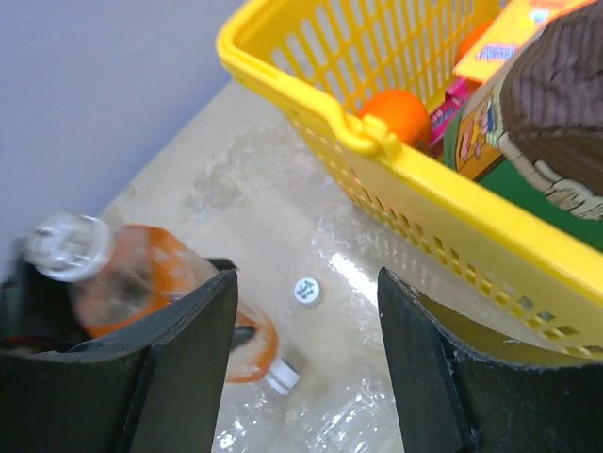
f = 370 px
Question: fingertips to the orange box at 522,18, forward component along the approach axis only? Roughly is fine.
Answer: The orange box at 522,18 is 24 cm ahead.

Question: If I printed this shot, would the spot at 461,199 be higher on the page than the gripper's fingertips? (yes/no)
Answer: Yes.

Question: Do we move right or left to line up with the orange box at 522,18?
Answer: Pretty sure it's right.

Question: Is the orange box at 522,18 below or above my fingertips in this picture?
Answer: In the picture, the orange box at 522,18 is above the fingertips.

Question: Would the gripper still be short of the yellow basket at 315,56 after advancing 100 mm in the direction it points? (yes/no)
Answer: Yes.

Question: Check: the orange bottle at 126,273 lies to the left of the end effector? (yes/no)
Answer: Yes.

